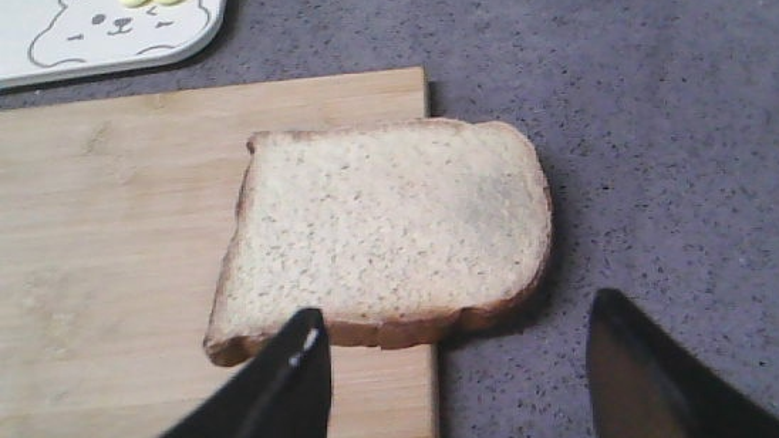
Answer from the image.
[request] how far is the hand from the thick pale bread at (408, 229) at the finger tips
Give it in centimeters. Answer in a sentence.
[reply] Distance from the claw tips to the thick pale bread at (408, 229) is estimated at 18.1 centimeters.
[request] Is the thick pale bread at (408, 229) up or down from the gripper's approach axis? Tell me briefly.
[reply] Shift down.
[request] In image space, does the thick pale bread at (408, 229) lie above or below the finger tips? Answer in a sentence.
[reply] In the 2D image, the thick pale bread at (408, 229) is above the finger tips.
